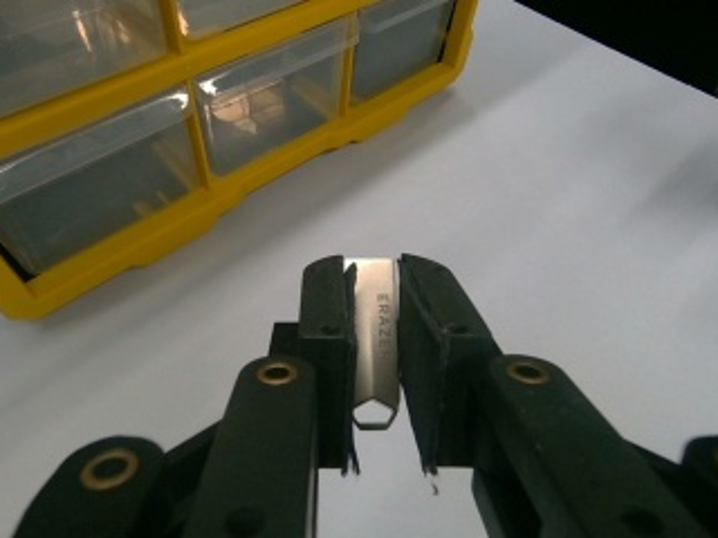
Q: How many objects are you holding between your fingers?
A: You are holding one object between your fingers.
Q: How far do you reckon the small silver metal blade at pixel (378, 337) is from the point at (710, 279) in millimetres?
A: 342 millimeters
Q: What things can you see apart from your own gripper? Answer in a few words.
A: Yellow drawer organizer, small silver metal object
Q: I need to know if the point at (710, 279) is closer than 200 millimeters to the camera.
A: no
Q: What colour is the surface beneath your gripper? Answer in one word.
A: White
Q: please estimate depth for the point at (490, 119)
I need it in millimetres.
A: 424 millimeters
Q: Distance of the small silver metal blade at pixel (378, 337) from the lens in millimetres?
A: 96 millimeters
